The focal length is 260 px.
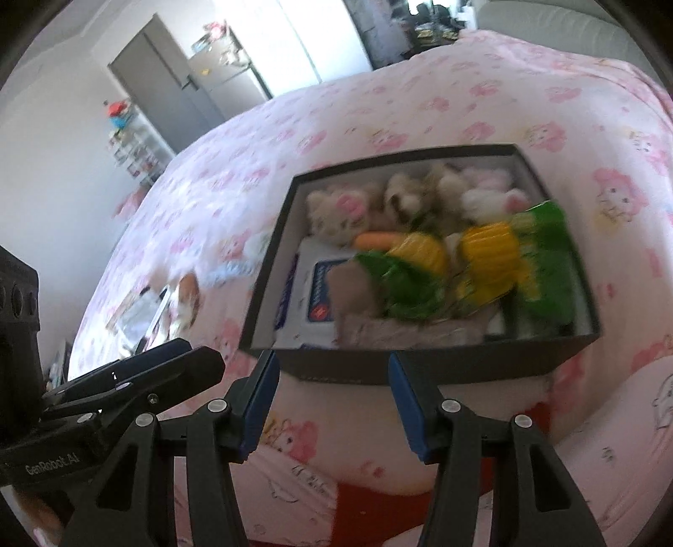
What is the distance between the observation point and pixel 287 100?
89.5 cm

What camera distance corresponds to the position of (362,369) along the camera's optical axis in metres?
0.213

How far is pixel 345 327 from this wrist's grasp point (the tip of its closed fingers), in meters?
0.103

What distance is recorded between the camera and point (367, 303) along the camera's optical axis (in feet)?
0.800

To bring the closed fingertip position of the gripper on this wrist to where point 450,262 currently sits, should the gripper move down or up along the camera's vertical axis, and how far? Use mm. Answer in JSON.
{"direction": "up", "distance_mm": 58}

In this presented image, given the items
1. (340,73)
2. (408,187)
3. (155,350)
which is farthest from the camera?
(340,73)

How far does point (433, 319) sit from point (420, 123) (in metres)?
0.469

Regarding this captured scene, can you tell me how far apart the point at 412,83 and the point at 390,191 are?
2.013 ft

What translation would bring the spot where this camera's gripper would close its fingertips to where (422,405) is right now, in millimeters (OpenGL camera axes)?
(28, -2, 54)

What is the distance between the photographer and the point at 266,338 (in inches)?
9.70

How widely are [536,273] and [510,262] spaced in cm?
3.2

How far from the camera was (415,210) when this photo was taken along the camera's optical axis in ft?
0.815

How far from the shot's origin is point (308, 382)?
287mm

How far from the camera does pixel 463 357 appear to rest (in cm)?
16.0

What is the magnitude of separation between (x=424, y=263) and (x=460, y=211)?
0.298 ft

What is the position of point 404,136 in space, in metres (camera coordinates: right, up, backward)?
(0.143, 0.304, -0.447)

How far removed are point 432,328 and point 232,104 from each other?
2314mm

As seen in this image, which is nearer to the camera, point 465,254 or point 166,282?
point 465,254

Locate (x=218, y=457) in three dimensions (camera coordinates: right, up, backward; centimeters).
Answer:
(-3.1, -4.5, -5.3)

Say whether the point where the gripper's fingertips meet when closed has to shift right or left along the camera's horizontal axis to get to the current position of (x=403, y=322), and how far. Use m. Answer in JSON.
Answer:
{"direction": "right", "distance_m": 0.056}

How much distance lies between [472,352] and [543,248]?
0.115 meters

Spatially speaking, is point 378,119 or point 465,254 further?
point 378,119

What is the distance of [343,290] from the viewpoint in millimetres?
249

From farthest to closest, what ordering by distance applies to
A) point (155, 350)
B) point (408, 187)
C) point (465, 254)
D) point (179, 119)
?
point (179, 119)
point (408, 187)
point (465, 254)
point (155, 350)

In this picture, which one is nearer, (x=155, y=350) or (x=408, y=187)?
(x=155, y=350)

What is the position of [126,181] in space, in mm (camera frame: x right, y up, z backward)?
(-1976, 1011, -1717)

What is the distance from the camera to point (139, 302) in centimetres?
43.0
